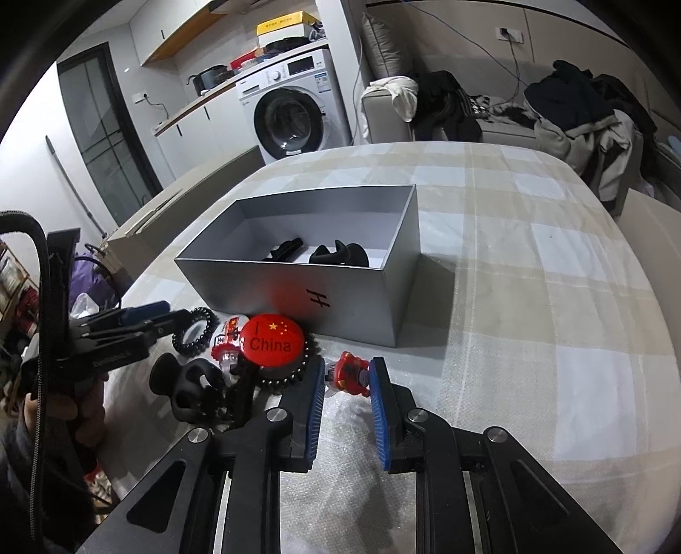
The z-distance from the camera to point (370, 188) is 19.0 cm.
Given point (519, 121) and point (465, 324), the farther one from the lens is point (519, 121).
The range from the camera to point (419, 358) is 15.3 cm.
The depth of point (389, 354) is 16.1 cm.
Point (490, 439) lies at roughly 5.9 cm from the camera.
